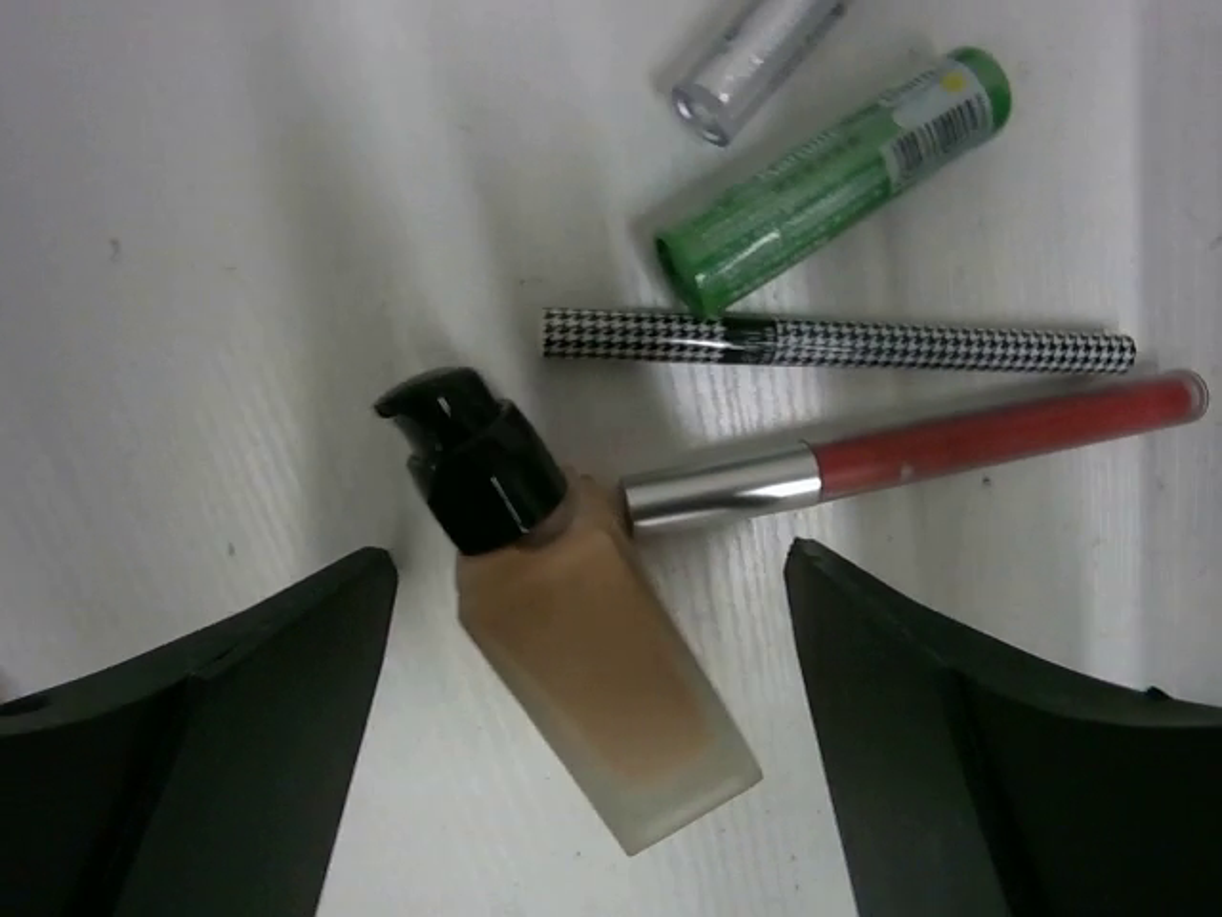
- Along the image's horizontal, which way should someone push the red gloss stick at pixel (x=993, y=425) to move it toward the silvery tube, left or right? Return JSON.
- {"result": "left"}
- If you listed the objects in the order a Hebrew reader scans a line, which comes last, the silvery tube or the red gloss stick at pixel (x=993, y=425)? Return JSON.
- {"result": "the silvery tube"}
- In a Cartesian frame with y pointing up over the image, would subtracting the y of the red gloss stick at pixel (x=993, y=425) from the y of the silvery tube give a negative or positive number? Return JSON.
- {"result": "positive"}
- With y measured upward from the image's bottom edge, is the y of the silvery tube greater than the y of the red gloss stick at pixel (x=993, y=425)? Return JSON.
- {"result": "yes"}
